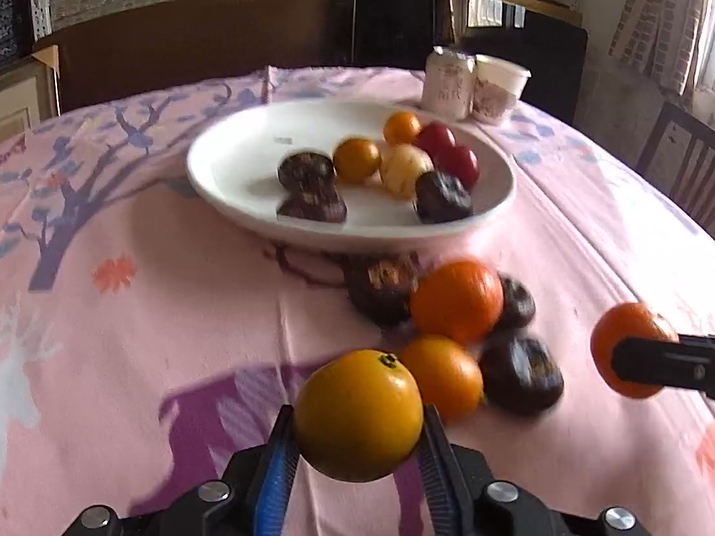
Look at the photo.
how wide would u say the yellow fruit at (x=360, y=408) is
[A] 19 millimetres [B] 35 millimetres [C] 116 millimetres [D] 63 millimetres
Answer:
[B]
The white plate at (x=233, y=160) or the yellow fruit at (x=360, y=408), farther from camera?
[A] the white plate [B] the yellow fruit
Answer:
[A]
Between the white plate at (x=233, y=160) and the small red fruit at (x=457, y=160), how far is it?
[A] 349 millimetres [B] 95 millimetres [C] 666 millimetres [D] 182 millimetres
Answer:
[D]
